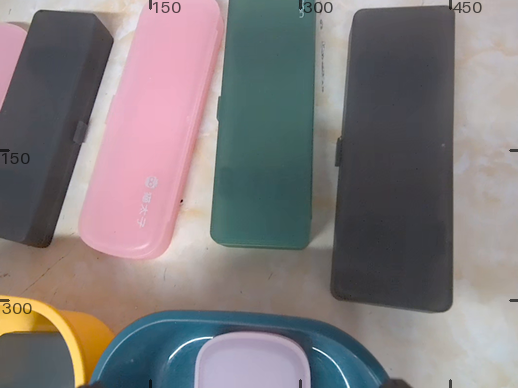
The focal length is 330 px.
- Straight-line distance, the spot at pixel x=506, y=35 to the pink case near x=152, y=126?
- Around 0.281 metres.
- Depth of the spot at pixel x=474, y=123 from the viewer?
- Looks like 0.258 metres.
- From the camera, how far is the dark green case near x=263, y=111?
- Roughly 0.257 metres.
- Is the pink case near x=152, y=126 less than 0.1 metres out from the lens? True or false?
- False.
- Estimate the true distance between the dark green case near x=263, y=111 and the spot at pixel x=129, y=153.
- It comes to 0.114 metres.
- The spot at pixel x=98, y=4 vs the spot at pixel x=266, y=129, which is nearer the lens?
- Going with the spot at pixel x=266, y=129.
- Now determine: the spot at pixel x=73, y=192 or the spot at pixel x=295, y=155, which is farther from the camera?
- It would be the spot at pixel x=73, y=192.
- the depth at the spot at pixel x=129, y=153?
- The camera is 0.269 metres from the spot at pixel x=129, y=153.
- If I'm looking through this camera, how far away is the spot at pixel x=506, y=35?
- About 0.276 metres from the camera.
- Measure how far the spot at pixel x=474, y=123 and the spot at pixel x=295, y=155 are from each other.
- 0.133 metres
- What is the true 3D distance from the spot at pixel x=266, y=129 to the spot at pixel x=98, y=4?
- They're about 0.242 metres apart.
